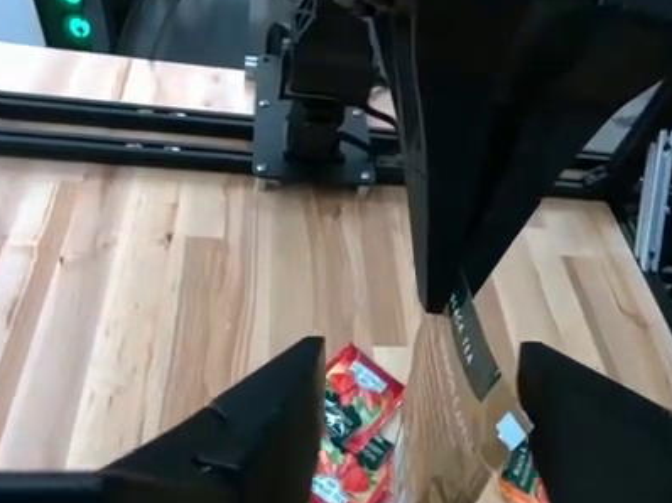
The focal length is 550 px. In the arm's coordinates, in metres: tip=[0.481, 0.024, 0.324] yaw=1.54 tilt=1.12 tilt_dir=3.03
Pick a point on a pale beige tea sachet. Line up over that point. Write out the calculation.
Pale beige tea sachet: pixel (451, 446)
Spot straight below the gripper: (422, 400)
Offset right in the picture: about 0.004 m
Offset up in the picture: about -0.013 m
Picture right, in the arm's axes = (cos(yaw), sin(yaw)) = (cos(1.54), sin(1.54)) = (0.031, 1.000)
Picture up, in the arm's axes = (-sin(yaw), cos(yaw)) = (-1.000, 0.031)
Move = offset right * picture right + offset up * picture up = 0.004 * (0.031, 1.000) + (-0.013) * (-1.000, 0.031) = (0.013, 0.004) m
New position = tip + move = (0.481, 0.024) + (0.013, 0.004) = (0.494, 0.028) m
Distance to move = sqrt(0.013^2 + 0.004^2) = 0.014 m
Lined up before moving (within 0.02 m)? 0.014 < 0.02, so yes
